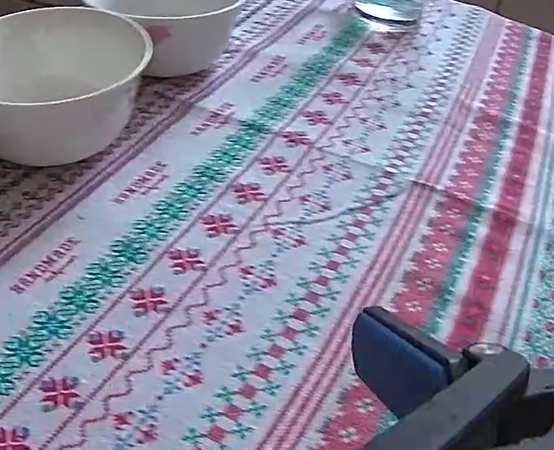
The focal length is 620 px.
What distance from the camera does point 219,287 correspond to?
27.2 cm

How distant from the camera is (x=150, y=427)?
0.710 feet

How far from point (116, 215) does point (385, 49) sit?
0.26 m

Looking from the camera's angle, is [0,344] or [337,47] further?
[337,47]

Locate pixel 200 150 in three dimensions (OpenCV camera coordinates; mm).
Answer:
(-41, -41, 341)

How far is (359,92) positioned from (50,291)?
244 millimetres

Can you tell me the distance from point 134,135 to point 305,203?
0.345ft

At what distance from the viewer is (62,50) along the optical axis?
1.121 feet

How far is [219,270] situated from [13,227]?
10.0cm

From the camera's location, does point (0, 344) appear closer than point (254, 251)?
Yes

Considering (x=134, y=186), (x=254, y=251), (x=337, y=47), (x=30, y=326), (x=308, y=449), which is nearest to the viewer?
(x=308, y=449)

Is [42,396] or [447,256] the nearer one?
[42,396]

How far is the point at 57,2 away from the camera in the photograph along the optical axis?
141.0 cm

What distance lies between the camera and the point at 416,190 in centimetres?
33.7

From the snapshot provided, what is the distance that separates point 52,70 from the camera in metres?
0.34

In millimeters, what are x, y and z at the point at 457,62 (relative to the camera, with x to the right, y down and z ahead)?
(140, -118, 453)

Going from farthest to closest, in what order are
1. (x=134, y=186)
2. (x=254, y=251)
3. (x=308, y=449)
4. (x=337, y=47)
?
(x=337, y=47) → (x=134, y=186) → (x=254, y=251) → (x=308, y=449)

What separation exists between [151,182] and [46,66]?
10.2 cm

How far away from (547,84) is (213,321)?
342 mm

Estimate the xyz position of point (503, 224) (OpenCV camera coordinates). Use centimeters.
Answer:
(12.2, 0.2, 32.4)

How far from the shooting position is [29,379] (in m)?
0.22

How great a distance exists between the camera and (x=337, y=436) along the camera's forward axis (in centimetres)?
22.4

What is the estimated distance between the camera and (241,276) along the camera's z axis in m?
0.28
